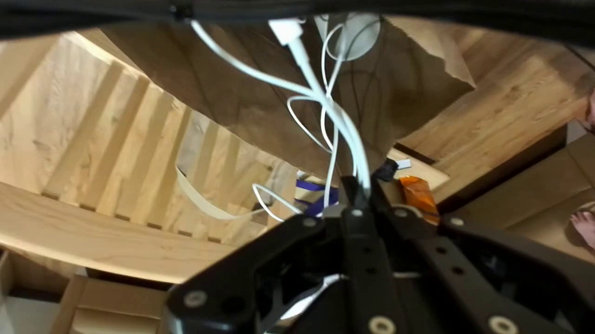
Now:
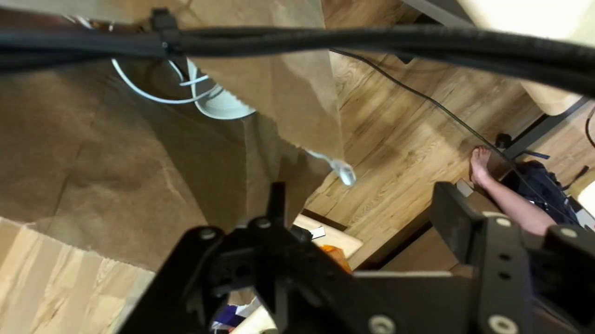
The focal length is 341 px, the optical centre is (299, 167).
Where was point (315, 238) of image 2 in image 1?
[400, 169]
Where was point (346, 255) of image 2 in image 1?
[430, 187]
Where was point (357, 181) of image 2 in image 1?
[450, 117]
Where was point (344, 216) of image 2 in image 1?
[433, 151]
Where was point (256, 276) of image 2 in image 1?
on the gripper
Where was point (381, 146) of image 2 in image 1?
[480, 81]
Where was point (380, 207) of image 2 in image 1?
[473, 143]
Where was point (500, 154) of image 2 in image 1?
out of view
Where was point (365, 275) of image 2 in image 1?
on the gripper
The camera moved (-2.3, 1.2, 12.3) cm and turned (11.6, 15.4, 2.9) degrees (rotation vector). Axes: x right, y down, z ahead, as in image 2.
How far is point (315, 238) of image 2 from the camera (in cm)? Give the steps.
Match in image 1: (400, 169)
Lens distortion: small
Corrected for the turn = (400, 169) rotated by (-11.6, -15.4, -2.9) degrees = (308, 235)
Shift in x = 308 - 315 = -7 px, too small to triangulate
Estimated depth ≈ 138.4 cm
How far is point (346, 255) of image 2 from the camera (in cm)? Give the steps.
Match in image 1: (430, 187)
Lens distortion: small
Corrected for the turn = (430, 187) rotated by (-11.6, -15.4, -2.9) degrees = (337, 251)
Shift in x = 337 - 346 = -9 px, too small to triangulate
Estimated depth ≈ 150.4 cm
